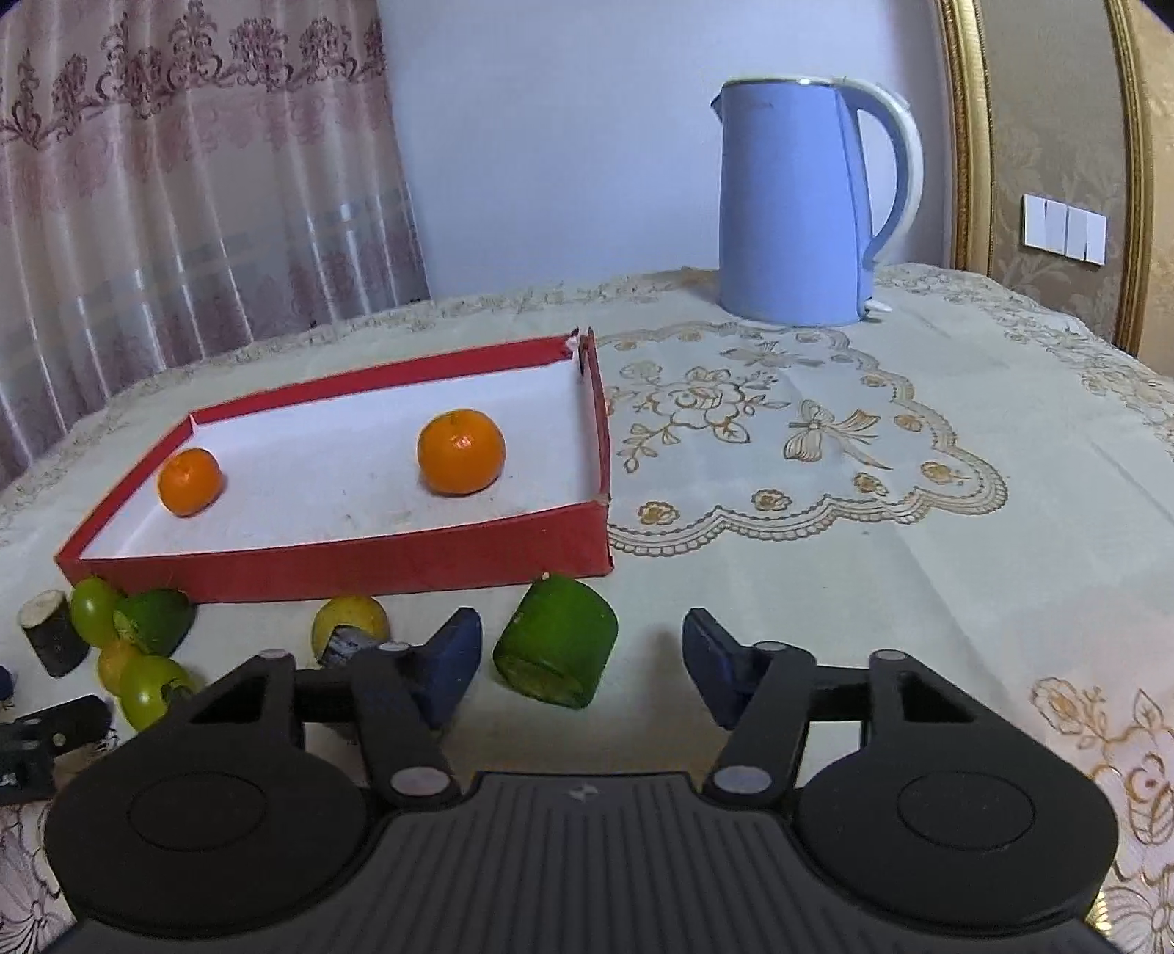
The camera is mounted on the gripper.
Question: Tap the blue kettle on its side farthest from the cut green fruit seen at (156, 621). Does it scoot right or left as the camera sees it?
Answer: Left.

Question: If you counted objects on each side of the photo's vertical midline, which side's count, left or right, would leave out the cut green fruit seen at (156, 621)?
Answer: Right.

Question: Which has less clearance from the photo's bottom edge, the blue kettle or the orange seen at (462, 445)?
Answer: The orange.

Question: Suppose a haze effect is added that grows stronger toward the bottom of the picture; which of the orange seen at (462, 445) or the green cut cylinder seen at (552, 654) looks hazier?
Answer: The green cut cylinder.

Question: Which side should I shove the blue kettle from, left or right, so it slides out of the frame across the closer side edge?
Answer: Left.

